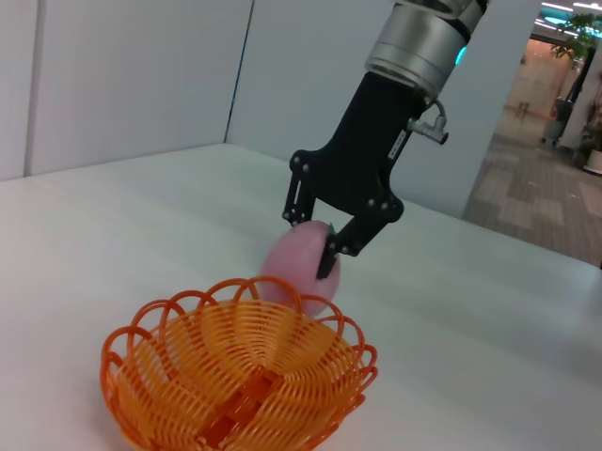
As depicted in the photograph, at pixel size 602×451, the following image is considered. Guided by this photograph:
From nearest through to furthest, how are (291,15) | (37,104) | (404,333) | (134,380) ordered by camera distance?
(134,380), (404,333), (37,104), (291,15)

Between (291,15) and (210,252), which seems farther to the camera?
(291,15)

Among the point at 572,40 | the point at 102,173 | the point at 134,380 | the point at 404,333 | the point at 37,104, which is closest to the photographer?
the point at 134,380

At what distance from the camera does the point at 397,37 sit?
345mm

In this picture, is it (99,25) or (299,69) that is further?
(299,69)

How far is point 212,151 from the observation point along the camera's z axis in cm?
79.6

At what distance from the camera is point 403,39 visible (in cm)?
34.3

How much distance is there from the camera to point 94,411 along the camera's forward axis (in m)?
0.284

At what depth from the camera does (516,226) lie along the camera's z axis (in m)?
2.693

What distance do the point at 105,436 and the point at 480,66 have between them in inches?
25.35

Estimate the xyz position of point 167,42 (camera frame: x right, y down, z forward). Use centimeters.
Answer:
(-14.4, -21.2, 65.7)

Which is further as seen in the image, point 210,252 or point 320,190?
point 210,252

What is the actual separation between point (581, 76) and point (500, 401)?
4365mm

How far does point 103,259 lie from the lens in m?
0.429

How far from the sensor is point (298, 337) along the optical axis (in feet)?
1.147

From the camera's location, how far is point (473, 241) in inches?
27.12

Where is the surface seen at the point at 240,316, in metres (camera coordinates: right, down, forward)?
(-0.033, 0.053, 0.346)

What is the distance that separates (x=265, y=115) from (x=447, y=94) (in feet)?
0.836

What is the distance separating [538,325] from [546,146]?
13.794 feet

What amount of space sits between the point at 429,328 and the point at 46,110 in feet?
1.289

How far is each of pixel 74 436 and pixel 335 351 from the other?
14.8cm

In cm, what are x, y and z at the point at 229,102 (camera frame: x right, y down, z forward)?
(-9.4, -18.2, 83.0)

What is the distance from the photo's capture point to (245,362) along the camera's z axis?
0.330m
